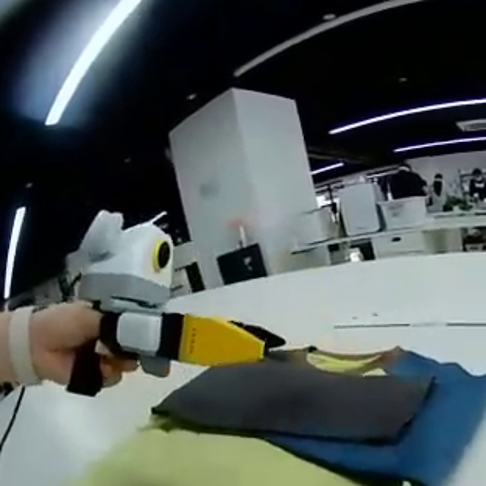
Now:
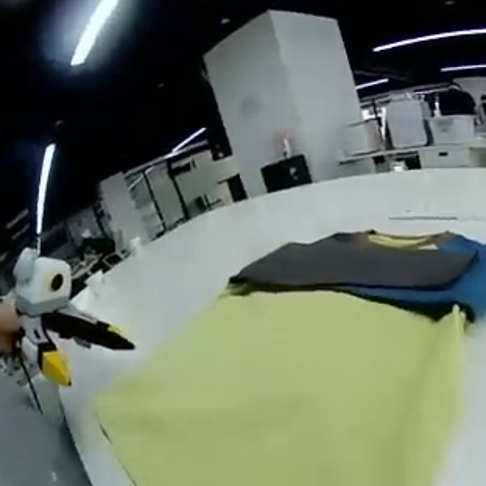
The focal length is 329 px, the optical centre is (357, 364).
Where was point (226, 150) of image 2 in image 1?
[185, 236]
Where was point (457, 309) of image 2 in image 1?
out of view
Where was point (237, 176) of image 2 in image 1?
[195, 264]
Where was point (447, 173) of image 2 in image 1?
[399, 265]
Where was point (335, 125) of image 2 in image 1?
[290, 213]
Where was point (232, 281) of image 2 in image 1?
[154, 412]
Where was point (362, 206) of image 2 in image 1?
[306, 311]
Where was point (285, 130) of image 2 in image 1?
[242, 217]
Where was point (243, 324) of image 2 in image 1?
[161, 476]
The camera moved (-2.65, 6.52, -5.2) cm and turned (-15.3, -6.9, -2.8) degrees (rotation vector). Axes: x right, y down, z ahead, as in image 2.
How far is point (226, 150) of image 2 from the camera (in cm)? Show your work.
Match in image 1: (185, 236)
Lens distortion: too large to triangulate
Depth ≈ 273.0 cm
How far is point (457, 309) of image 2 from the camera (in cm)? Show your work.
Match in image 1: out of view, so can't triangulate
Depth ≈ 24.3 cm
